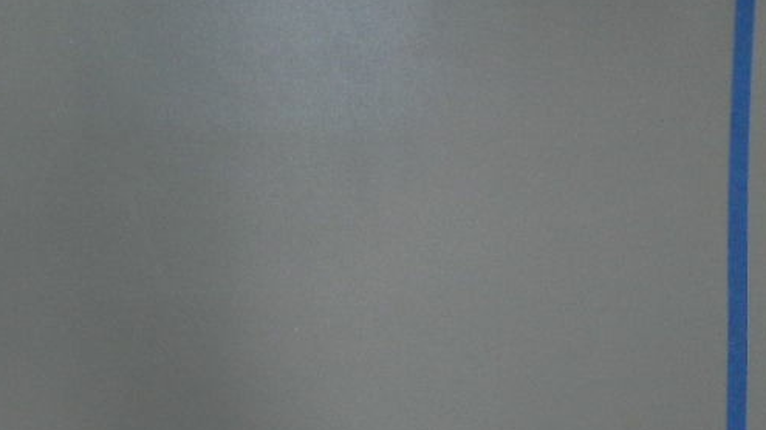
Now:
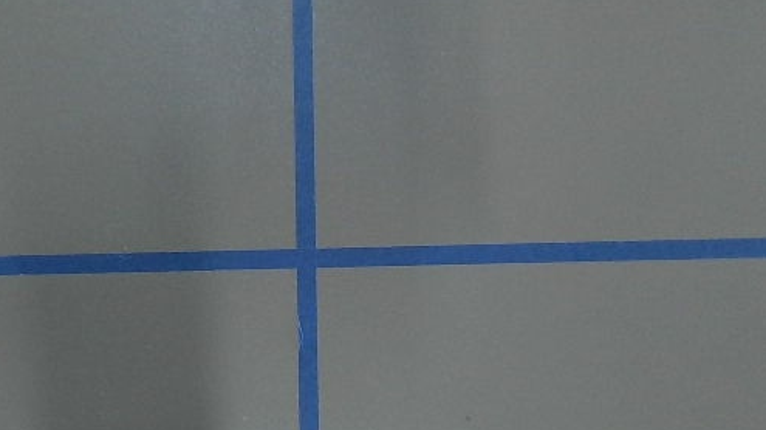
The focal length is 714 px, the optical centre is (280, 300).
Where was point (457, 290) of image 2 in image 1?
out of view
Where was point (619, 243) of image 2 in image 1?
out of view
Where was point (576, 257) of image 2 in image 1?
out of view
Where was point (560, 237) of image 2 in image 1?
out of view
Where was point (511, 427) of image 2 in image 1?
out of view
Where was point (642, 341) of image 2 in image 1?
out of view
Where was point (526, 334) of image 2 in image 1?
out of view
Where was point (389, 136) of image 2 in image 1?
out of view
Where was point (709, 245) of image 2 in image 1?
out of view
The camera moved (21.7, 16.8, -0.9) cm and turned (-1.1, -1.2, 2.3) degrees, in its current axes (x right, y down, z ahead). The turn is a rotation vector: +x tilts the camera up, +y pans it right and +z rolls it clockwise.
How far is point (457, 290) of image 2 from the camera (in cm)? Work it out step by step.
Same point in image 1: out of view, so can't triangulate
Depth ≈ 38.3 cm
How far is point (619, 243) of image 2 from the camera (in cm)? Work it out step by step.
Same point in image 1: out of view, so can't triangulate
Depth ≈ 38.1 cm
